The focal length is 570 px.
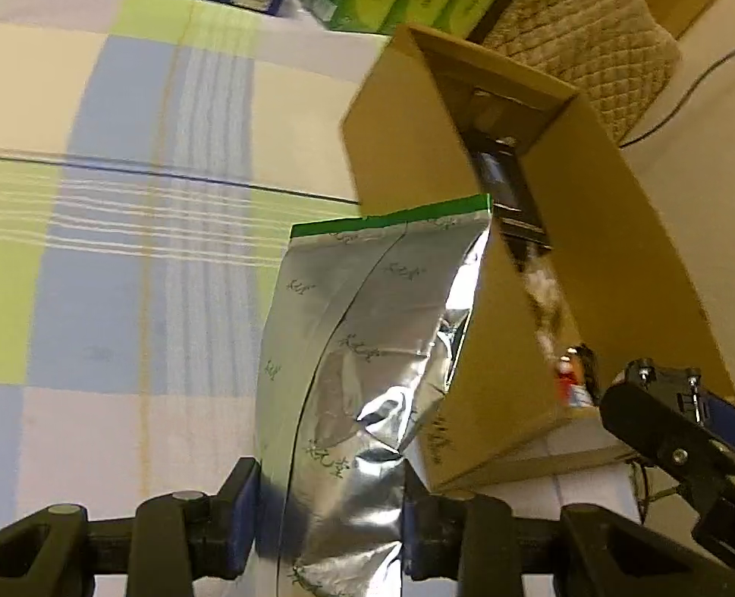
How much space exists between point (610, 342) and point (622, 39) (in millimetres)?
633

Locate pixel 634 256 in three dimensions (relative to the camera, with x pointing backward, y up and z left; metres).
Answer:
(-0.459, 0.040, -0.235)

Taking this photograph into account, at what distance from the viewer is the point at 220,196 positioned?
0.411 m

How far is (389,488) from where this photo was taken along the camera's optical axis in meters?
0.125

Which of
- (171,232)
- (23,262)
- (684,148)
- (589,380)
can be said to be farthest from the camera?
(684,148)

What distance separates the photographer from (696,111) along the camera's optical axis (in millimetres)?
875

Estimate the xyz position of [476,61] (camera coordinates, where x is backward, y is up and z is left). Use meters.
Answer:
(-0.466, 0.210, -0.098)

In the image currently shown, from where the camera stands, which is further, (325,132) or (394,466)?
(325,132)

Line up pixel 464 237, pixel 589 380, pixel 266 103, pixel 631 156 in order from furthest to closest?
1. pixel 631 156
2. pixel 266 103
3. pixel 589 380
4. pixel 464 237

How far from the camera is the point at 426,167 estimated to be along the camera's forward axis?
37.5 cm

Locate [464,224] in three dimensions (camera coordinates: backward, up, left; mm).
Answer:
(-160, 21, -28)

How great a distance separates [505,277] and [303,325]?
0.174 metres

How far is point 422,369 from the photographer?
5.43 inches

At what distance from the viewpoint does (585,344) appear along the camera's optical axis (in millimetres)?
506

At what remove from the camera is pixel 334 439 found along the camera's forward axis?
13.3 centimetres

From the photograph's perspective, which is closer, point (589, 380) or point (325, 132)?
point (589, 380)

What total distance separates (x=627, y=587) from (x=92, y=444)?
28.3 cm

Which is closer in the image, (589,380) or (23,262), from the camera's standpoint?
(23,262)

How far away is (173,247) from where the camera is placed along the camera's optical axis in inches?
14.51

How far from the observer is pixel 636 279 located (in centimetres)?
45.7

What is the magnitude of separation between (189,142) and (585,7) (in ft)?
2.267

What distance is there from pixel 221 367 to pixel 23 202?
180 mm
